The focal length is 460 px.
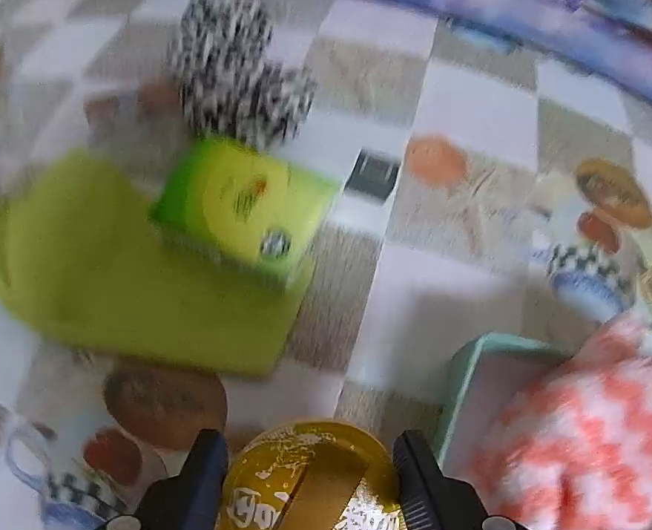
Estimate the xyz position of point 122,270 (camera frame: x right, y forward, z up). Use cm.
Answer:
(-8.8, 18.4, -0.1)

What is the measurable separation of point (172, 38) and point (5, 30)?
6.95 inches

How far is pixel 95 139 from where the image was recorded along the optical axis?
0.217 m

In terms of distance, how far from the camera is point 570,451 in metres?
0.116

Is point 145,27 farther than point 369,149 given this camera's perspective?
Yes

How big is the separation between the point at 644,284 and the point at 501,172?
94mm

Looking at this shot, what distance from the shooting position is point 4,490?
14.3cm

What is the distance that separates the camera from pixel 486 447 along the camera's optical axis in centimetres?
13.7

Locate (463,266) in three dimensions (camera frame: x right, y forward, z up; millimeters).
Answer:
(59, 191, 0)

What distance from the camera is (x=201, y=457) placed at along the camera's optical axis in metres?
0.098

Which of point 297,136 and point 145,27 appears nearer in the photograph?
point 297,136

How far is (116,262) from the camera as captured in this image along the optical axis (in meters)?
0.185

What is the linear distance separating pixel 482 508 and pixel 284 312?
11.4cm

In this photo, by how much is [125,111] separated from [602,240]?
25.9cm

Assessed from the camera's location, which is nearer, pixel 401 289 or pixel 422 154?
pixel 401 289

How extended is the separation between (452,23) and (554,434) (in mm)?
254

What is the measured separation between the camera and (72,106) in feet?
0.747

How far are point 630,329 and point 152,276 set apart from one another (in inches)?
7.51

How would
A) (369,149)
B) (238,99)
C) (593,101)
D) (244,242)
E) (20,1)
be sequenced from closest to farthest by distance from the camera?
(244,242) → (238,99) → (369,149) → (593,101) → (20,1)

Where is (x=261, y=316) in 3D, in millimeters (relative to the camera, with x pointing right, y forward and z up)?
(-25, 177, -20)

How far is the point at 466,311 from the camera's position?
7.19 inches

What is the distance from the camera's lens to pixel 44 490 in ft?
0.477

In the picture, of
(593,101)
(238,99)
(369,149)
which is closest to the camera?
(238,99)
